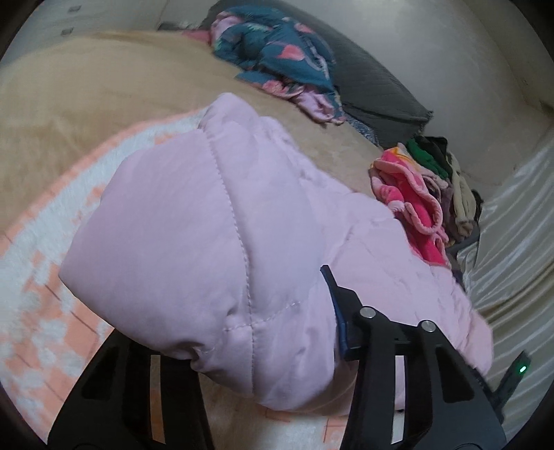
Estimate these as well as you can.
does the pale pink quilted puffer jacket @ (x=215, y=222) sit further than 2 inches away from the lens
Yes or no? Yes
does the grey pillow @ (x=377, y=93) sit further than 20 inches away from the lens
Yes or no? Yes
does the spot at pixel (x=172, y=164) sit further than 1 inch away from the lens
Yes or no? Yes
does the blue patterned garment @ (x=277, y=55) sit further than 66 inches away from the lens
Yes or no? No
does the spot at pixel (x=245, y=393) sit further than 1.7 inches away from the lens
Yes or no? Yes
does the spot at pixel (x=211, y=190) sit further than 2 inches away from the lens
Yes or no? Yes
